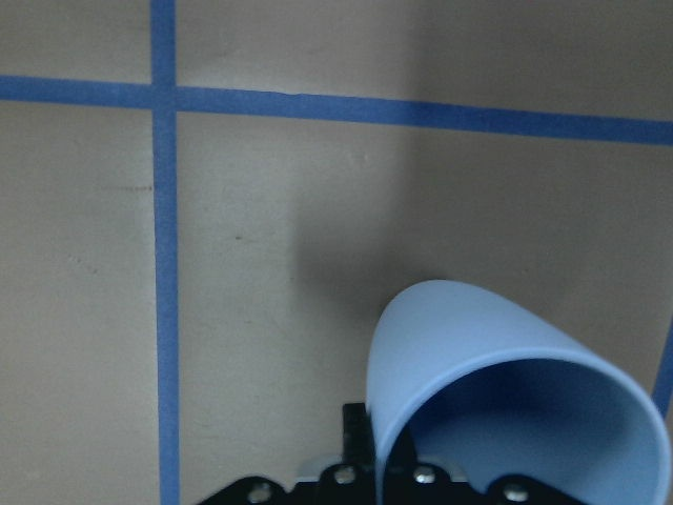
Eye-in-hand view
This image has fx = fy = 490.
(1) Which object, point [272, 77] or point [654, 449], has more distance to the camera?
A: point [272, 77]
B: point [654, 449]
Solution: A
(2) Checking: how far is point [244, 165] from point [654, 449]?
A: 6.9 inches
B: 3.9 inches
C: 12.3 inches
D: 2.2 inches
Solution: A
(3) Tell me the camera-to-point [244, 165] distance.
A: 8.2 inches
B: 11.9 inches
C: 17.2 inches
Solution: A
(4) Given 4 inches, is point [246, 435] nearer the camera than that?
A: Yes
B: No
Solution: B
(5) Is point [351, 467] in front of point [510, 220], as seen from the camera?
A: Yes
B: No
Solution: A
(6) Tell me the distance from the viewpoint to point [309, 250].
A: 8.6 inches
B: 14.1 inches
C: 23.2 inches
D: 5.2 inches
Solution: A
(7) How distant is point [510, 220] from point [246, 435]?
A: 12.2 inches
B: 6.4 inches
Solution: B
